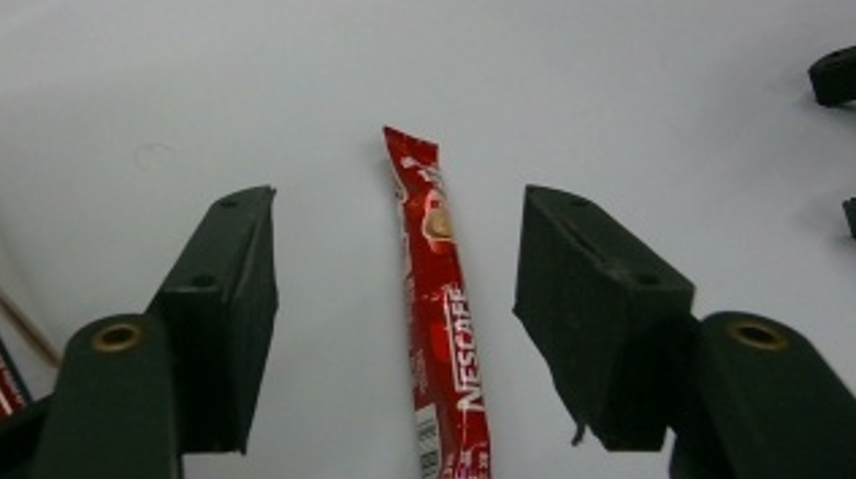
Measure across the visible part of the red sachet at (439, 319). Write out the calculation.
Physical span ≈ 1.8 cm
Edges: (410, 323), (469, 317)
Span in the image = √((469 − 410)² + (323 − 317)²) = 59 px
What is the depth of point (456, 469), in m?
0.15
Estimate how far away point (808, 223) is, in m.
0.23
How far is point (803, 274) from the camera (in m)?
0.22
